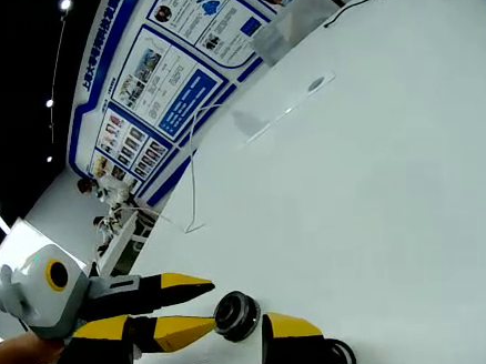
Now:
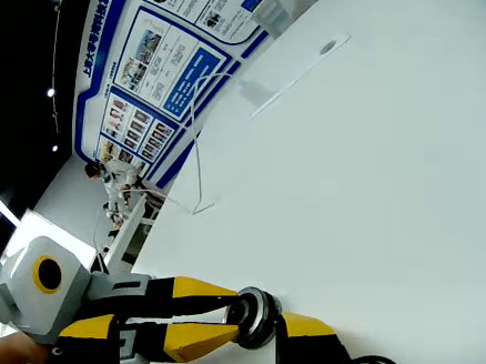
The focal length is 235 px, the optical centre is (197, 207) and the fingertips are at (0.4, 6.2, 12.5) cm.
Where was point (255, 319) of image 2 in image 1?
[238, 316]
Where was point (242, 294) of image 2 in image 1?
[228, 297]
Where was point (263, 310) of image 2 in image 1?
[245, 309]
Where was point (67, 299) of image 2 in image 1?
[71, 297]
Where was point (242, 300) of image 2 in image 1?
[228, 301]
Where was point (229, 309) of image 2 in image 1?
[217, 308]
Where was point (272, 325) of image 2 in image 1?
[252, 321]
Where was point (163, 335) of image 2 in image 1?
[153, 327]
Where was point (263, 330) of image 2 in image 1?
[244, 324]
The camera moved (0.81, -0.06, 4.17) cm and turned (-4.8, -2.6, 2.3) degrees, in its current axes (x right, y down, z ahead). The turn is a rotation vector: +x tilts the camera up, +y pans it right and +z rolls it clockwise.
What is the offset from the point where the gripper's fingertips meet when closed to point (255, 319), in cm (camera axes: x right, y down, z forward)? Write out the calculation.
Match in image 1: (238, 316)
Lens distortion: significant, but it mostly cancels in the depth
With the camera's turn undone = (238, 316) rotated by (4.8, 2.6, -2.3) degrees = (251, 292)
Shift in y = 292 - 319 = -27 px
Pixels from centre = 292 - 207 = 85 px
Depth = (focal length * move down - pixels from centre * move ahead) / shift = (235 * (-0.06) - 85 * 4.17) / (-27) = (-14.1 - 354.45) / (-27) = -368.55 / (-27) = 13.7 cm
Right of the camera: about 3.7 cm
Down from the camera: about 7.3 cm
Offset = (right, down, depth) - fingertips = (3.7, 7.3, 13.7) - (0.4, 6.2, 12.5) = (3.3, 1.1, 1.2) cm
Is that point where the fingertips would close? maybe
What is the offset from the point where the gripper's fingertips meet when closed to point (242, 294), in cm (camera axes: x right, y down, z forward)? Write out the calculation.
Match in image 1: (228, 297)
Lens distortion: small
With the camera's turn undone = (228, 297) rotated by (4.8, 2.6, -2.3) degrees = (241, 274)
Shift in y = 274 - 294 = -20 px
Pixels from centre = 274 - 207 = 67 px
Depth = (focal length * move down - pixels from centre * move ahead) / shift = (235 * (-0.06) - 67 * 4.17) / (-20) = (-14.1 - 279.39) / (-20) = -293.49 / (-20) = 14.7 cm
Right of the camera: about 3.0 cm
Down from the camera: about 5.8 cm
Offset = (right, down, depth) - fingertips = (3.0, 5.8, 14.7) - (0.4, 6.2, 12.5) = (2.6, -0.4, 2.2) cm
Is that point where the fingertips would close? no
